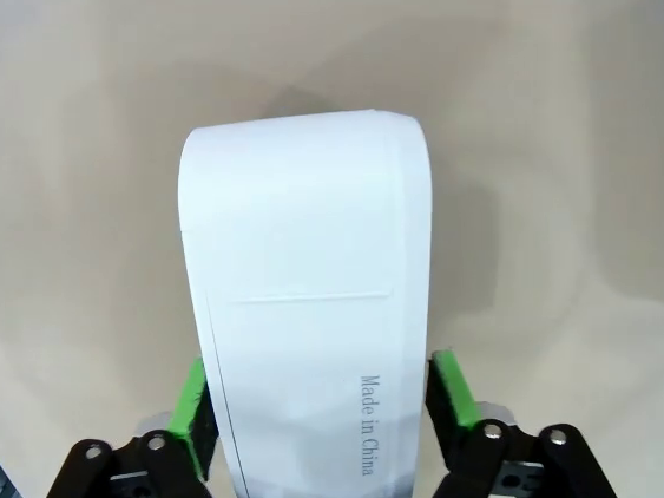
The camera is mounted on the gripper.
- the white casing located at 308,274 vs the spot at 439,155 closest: white casing located at 308,274
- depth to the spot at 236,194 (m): 0.077
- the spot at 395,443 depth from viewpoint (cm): 9.3
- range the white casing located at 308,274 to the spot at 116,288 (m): 0.109
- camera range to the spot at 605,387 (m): 0.180
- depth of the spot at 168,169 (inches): 5.5
